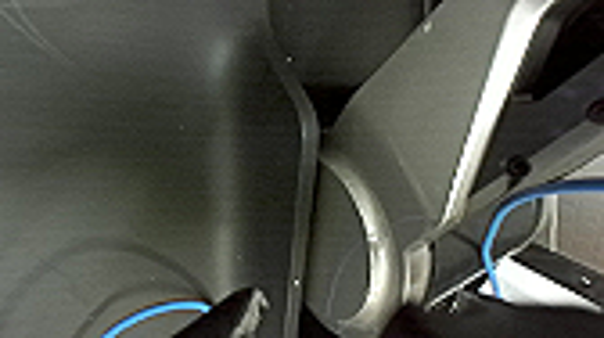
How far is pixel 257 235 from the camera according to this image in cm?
19.2

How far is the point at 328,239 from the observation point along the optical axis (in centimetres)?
17.7

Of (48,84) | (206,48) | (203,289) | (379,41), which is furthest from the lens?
(379,41)

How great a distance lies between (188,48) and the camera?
0.158 meters

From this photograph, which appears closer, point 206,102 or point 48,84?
point 48,84

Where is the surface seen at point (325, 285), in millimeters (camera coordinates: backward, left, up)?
(-186, -16, -62)

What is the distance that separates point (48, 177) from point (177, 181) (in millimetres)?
55

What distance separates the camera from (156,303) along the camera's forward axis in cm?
17.8

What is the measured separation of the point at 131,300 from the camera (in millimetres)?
173

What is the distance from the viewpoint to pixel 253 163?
0.583 feet

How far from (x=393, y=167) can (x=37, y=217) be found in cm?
15.9

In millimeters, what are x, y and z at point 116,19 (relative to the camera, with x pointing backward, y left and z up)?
(-139, 78, 69)

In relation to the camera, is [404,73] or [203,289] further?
[203,289]

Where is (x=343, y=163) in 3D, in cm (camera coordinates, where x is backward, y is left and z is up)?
(-16.4, -2.3, 0.7)

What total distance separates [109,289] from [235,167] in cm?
9.0

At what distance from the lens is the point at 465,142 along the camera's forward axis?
0.128 m

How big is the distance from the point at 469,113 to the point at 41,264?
0.195 metres

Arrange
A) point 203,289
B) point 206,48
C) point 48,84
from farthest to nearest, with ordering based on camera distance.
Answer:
point 203,289 → point 206,48 → point 48,84

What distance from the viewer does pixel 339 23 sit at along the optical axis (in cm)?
24.3

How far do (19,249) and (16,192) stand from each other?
0.026m

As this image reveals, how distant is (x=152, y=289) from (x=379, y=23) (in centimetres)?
25.4

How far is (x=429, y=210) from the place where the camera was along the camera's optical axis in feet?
0.458

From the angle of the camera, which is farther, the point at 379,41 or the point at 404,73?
the point at 379,41
